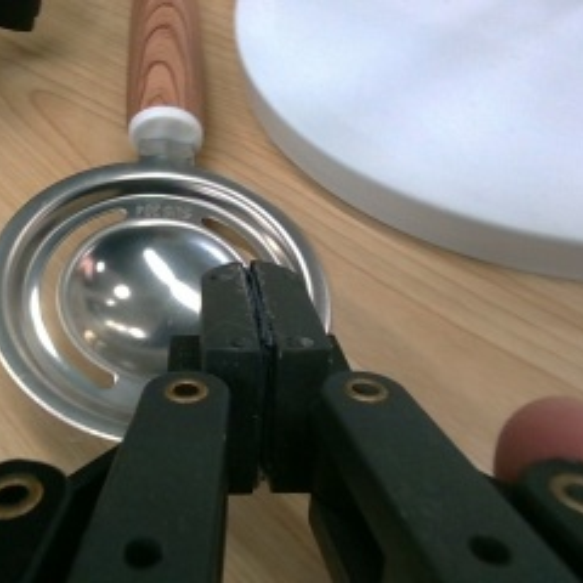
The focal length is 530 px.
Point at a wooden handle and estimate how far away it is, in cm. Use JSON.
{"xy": [163, 66], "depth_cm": 14.6}
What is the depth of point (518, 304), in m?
0.11
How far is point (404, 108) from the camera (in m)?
0.14
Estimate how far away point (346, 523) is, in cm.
7.0
